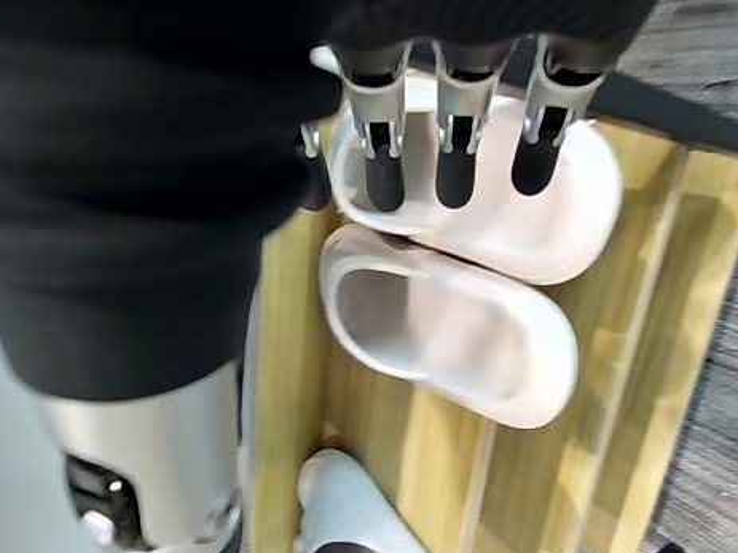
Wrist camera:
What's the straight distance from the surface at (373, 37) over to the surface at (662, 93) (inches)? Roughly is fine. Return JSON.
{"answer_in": 12}
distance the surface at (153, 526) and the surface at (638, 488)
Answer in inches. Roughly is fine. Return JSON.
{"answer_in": 25}
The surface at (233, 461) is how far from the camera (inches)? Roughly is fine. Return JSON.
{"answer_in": 3}
